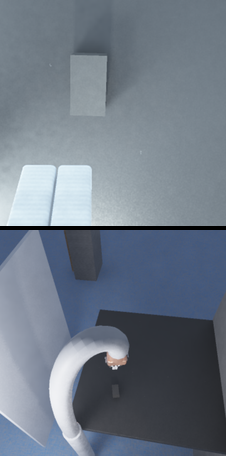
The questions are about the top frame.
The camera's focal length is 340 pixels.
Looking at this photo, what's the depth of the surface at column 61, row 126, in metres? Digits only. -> 0.366
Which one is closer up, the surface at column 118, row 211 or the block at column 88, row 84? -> block at column 88, row 84
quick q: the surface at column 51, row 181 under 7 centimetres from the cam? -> no
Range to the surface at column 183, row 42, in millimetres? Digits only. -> 347
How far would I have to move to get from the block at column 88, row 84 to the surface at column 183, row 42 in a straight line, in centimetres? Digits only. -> 10.9
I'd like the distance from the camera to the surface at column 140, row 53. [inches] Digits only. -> 13.7
